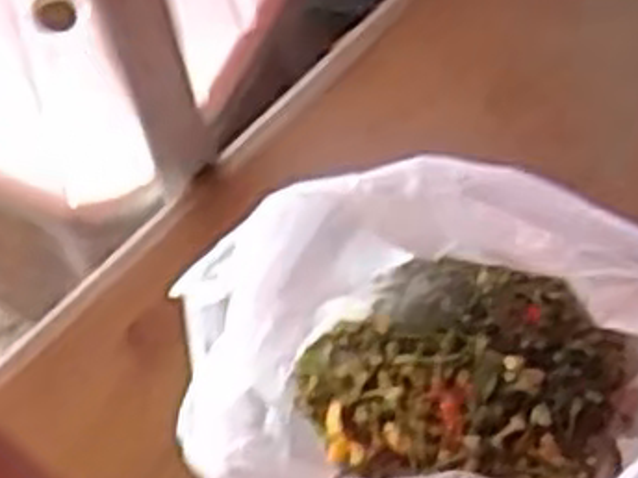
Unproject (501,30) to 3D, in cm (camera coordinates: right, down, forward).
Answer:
(11.0, -12.5, 77.5)

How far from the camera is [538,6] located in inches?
30.47

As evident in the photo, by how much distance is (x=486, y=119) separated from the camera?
0.753m

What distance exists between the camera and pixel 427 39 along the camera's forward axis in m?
0.784

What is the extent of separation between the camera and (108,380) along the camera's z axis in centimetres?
67.9

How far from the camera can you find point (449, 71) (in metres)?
0.772

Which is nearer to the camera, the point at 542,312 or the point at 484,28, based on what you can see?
the point at 542,312

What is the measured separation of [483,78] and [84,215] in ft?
0.888

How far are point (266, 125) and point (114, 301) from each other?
0.140 meters

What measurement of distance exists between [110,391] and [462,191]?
0.229 meters

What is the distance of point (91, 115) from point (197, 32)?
10.1cm

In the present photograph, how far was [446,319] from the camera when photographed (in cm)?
66.5

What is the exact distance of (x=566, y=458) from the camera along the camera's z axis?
2.108 feet

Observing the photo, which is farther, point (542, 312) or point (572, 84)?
point (572, 84)

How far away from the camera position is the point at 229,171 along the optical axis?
0.746m

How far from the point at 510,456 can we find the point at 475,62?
0.825ft

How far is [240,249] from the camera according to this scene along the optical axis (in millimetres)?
597

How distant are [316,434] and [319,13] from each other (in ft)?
1.728

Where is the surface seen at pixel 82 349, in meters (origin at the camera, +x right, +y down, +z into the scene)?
(-0.129, 0.060, 0.692)

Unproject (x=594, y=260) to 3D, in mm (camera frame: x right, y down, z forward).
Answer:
(118, 9, 553)
